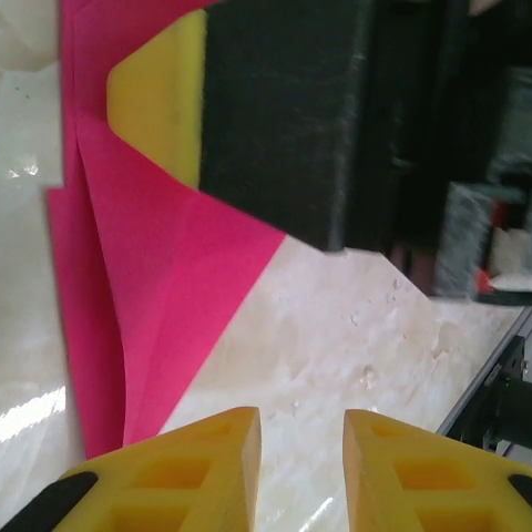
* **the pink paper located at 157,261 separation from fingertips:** 2.8 inches
